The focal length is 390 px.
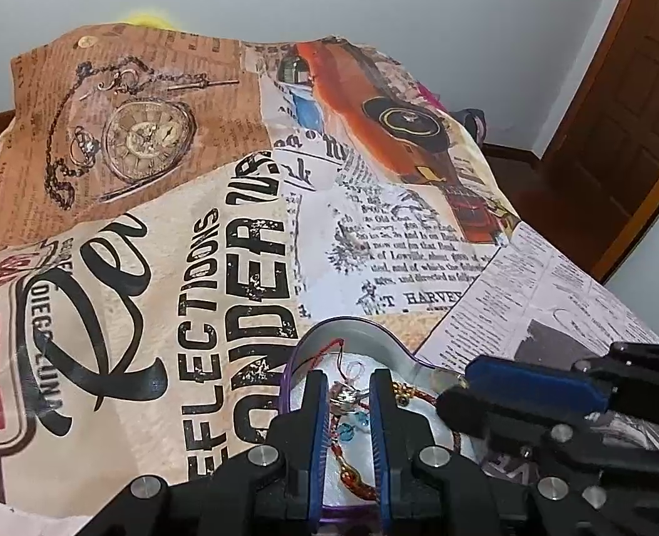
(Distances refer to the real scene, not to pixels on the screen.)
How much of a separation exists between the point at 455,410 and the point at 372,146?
507 mm

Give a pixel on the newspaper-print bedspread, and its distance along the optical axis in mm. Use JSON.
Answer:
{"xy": [100, 320], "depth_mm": 207}

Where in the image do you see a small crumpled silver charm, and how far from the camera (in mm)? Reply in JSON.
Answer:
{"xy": [347, 396], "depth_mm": 170}

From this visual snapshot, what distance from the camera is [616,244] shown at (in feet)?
3.340

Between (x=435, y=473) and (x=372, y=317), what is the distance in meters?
0.167

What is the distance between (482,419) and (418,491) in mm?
58

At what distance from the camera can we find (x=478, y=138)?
58.32 inches

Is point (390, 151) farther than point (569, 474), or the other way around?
point (390, 151)

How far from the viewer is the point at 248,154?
1.219ft

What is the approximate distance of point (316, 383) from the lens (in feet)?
0.365

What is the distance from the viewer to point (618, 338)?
26.0 cm

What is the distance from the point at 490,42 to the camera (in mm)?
1443

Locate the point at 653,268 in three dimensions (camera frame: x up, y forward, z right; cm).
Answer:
(1.1, 89.7, 102.1)

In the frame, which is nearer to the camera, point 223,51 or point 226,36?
point 223,51

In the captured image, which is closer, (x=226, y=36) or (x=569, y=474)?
(x=569, y=474)

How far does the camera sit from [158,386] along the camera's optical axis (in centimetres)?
17.6

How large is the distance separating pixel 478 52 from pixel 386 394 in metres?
1.843

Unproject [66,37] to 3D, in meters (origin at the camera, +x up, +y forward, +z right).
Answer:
(0.364, 0.415, -0.416)

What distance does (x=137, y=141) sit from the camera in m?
0.436
